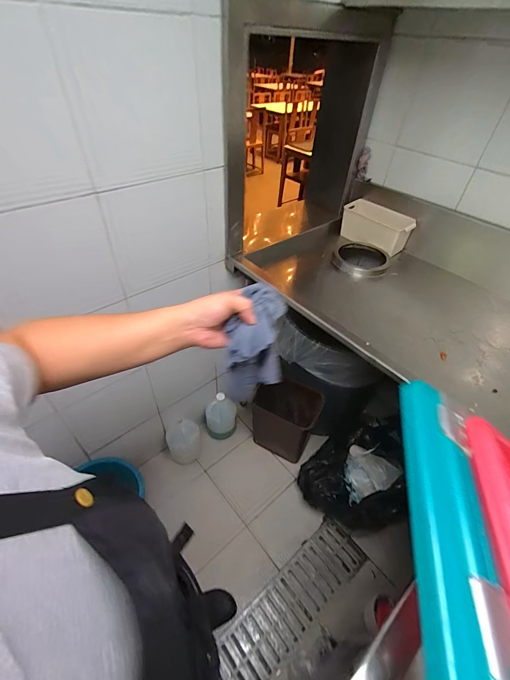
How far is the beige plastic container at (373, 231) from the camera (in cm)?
132.4
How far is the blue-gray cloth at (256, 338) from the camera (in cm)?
51.7
